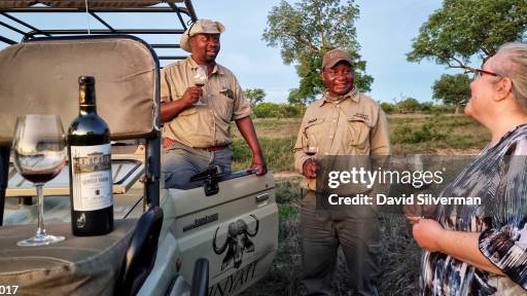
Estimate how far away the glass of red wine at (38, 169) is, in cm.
139.9
